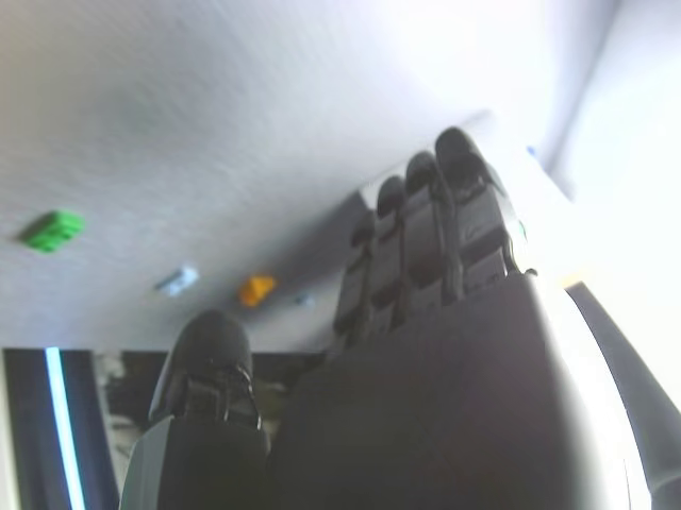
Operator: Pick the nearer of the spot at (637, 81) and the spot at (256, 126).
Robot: The spot at (256, 126)
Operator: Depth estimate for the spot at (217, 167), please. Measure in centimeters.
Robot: 23.9 cm
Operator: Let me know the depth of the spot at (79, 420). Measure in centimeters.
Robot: 53.4 cm
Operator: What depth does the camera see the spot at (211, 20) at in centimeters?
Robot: 16.0 cm
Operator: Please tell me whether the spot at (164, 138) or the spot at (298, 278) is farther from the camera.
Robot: The spot at (298, 278)
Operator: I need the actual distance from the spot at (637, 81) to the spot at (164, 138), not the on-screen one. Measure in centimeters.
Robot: 38.3 cm
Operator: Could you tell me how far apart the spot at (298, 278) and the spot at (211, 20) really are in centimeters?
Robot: 32.9 cm
